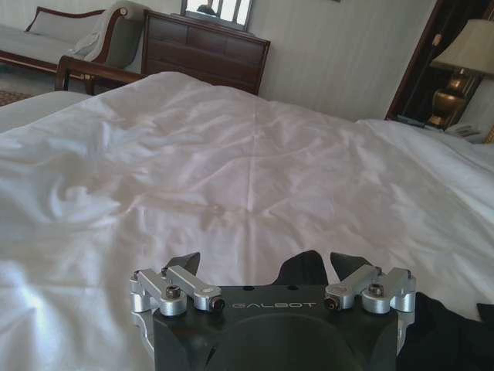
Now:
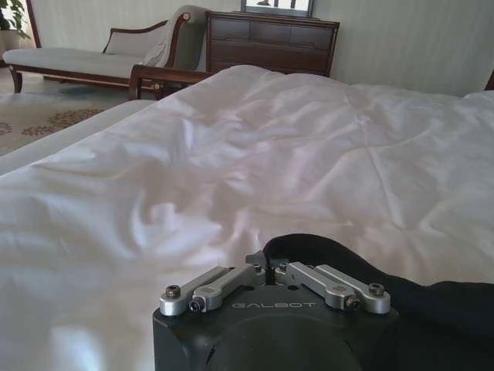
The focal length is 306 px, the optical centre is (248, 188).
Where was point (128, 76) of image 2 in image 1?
[55, 63]
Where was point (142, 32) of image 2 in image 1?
[74, 17]
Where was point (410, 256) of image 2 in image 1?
[244, 228]
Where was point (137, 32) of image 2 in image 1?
[68, 16]
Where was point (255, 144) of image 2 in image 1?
[163, 147]
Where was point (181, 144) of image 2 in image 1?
[99, 142]
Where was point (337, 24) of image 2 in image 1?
[268, 42]
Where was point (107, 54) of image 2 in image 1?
[31, 34]
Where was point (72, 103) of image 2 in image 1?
out of view
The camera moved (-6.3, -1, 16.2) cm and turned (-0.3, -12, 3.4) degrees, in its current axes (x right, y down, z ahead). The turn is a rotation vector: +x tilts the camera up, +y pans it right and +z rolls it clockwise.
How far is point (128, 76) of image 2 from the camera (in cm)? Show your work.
Match in image 1: (55, 63)
Lens distortion: small
Without the rotation = (55, 63) rotated by (0.3, 12, -3.4) degrees = (129, 83)
Parallax in y = 83 - 76 = 7 px, too small to triangulate
Depth by eye ≈ 266.8 cm
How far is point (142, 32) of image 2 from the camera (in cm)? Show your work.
Match in image 1: (74, 17)
Lens distortion: small
Without the rotation = (74, 17) rotated by (0.3, 12, -3.4) degrees = (142, 38)
Parallax in y = 38 - 32 = 6 px, too small to triangulate
Depth by eye ≈ 303.8 cm
